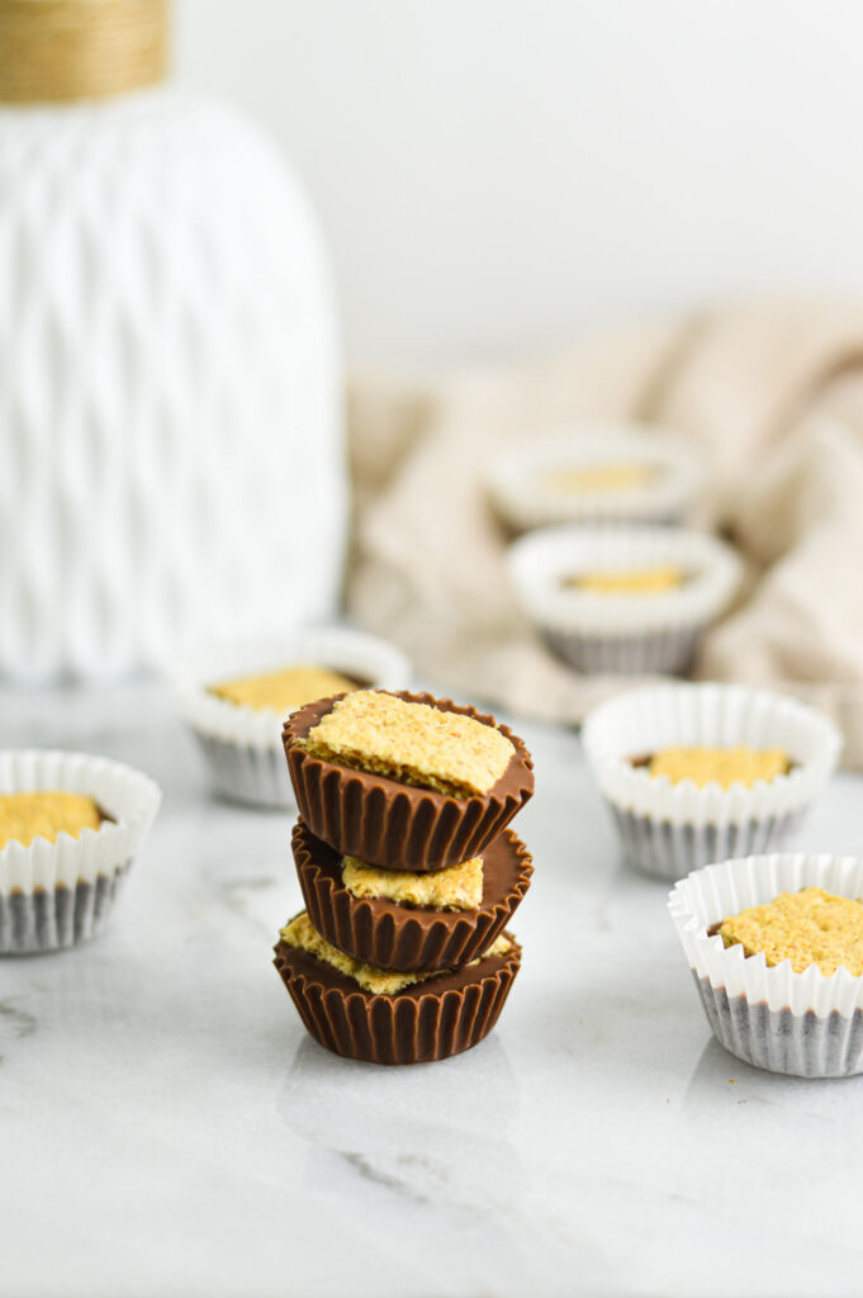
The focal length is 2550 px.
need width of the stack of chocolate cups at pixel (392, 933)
I'd put it at 3.7 cm.
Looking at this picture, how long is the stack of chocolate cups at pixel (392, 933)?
It comes to about 6.4 cm.
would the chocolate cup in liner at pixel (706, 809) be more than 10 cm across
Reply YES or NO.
NO
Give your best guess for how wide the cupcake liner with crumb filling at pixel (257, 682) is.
Looks like 4.5 cm.
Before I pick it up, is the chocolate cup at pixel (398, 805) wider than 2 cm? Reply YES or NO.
YES
